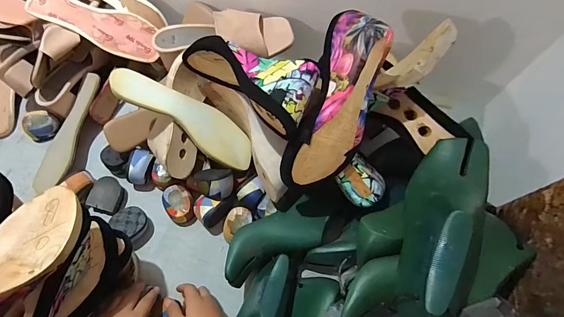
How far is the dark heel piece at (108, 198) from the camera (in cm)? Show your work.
Edge pixels: (114, 177), (101, 213)
Physical span ≈ 6.9 cm
Span in pixels = sqrt((114 - 101)^2 + (213 - 177)^2) = 38 px
Focal length ≈ 330 px
Depth = focal length * physical span / span in pixels = 330 * 6.9 / 38 = 59.9 cm
